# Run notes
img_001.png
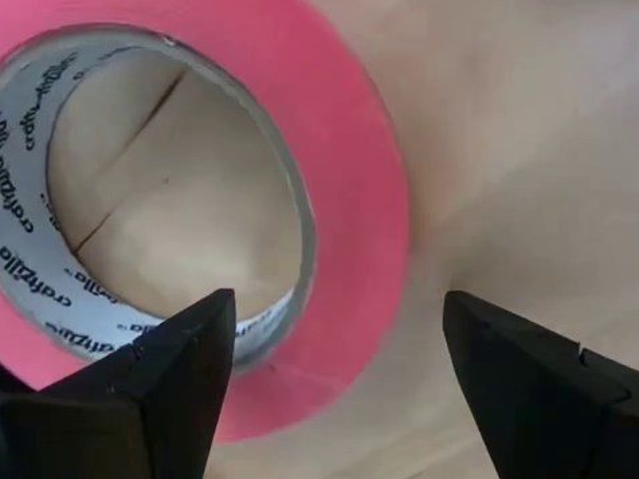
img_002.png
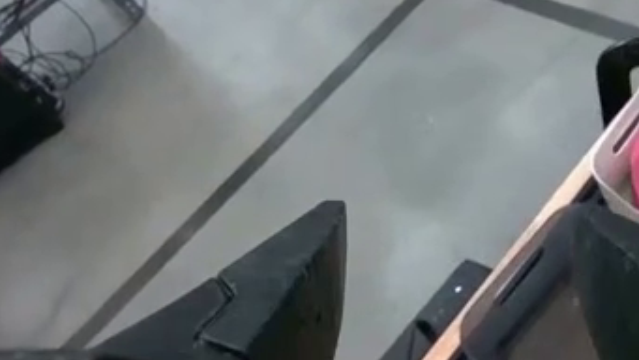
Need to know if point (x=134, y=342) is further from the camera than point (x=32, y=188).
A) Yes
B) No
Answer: B) No
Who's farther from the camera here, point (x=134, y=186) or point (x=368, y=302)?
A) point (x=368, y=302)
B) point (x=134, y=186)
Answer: B) point (x=134, y=186)
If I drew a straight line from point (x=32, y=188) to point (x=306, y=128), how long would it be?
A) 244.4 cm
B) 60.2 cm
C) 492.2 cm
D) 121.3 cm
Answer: D) 121.3 cm
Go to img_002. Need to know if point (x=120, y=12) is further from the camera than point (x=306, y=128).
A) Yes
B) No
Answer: A) Yes
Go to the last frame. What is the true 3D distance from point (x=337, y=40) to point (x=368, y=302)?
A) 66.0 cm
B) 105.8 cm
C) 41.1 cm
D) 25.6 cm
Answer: B) 105.8 cm
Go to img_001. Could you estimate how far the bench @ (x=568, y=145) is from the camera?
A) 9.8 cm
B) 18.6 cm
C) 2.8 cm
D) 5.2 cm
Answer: A) 9.8 cm
